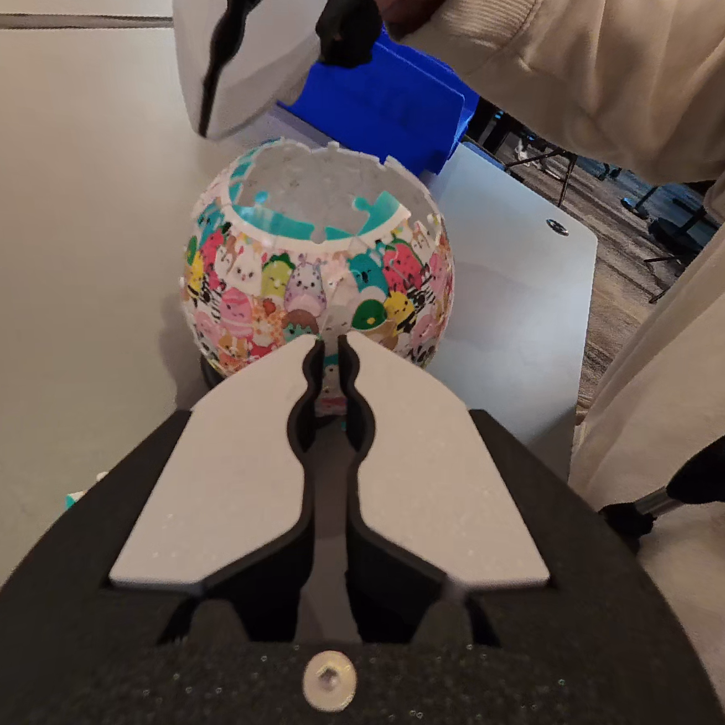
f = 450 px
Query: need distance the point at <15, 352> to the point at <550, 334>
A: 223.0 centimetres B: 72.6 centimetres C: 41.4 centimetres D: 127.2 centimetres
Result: C
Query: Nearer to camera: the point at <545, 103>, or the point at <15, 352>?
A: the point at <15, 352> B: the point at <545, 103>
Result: A
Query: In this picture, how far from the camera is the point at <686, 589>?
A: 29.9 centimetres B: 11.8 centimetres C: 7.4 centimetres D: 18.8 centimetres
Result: D
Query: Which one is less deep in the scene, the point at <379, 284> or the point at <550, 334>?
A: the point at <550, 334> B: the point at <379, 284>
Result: B
